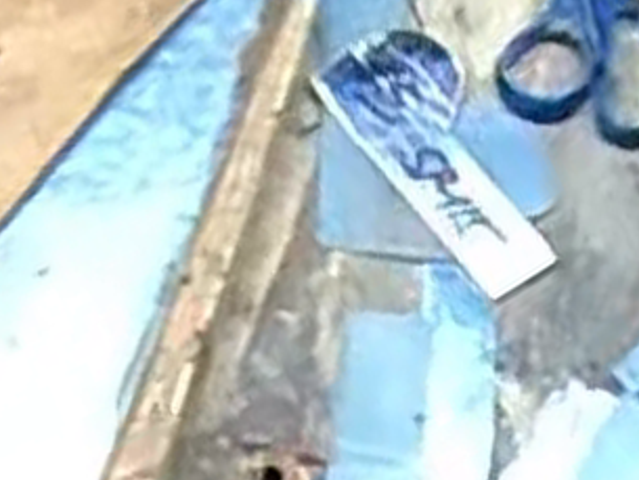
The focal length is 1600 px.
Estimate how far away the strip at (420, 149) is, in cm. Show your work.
Opposite edges: (356, 44), (548, 273)
Real size ≈ 11.4 cm
Size in the image = √((548 − 356)² + (273 − 44)²) = 299 px
Depth = focal length × real size ÷ size in the image = 1600 × 11.4 ÷ 299 = 61.0 cm
